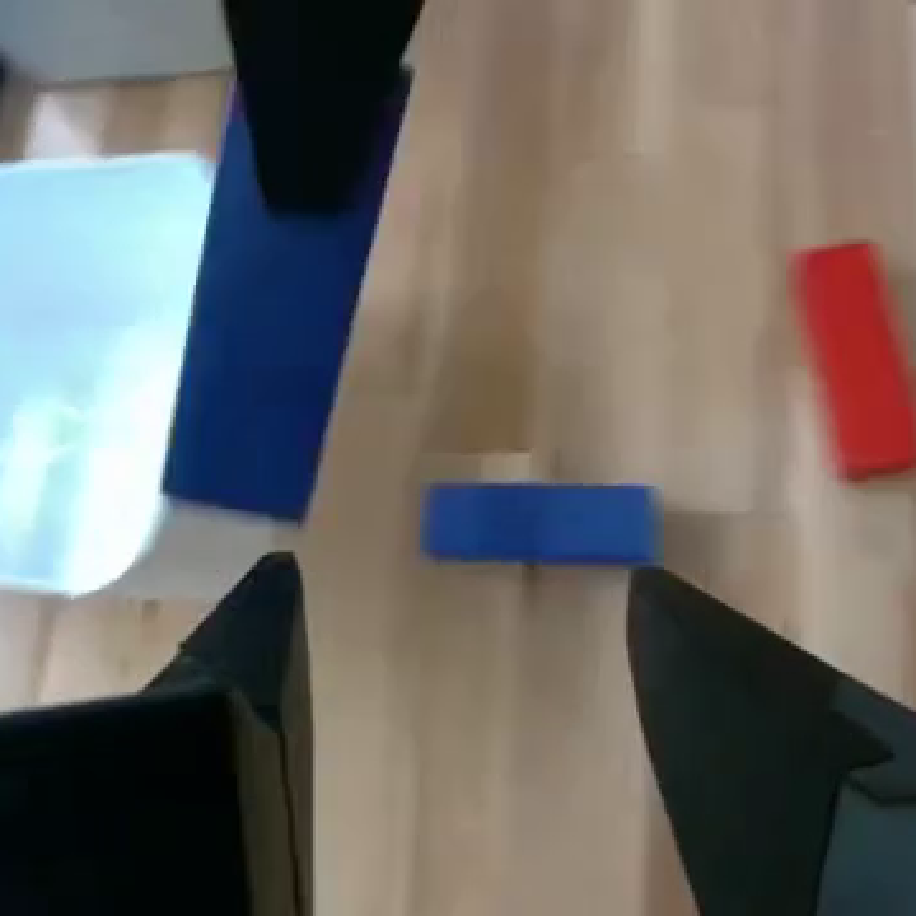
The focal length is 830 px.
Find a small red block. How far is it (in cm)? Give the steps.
Location: (876, 416)
Endpoints: (831, 247), (888, 472)
Apparent size = √((888 - 831)² + (472 - 247)²) = 232 px
Actual size ≈ 7.6 cm
Distance from the camera = focal length × actual size / apparent size = 830 × 7.6 / 232 = 27.2 cm
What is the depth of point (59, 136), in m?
0.386
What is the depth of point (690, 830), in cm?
8.3
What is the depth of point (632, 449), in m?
0.280
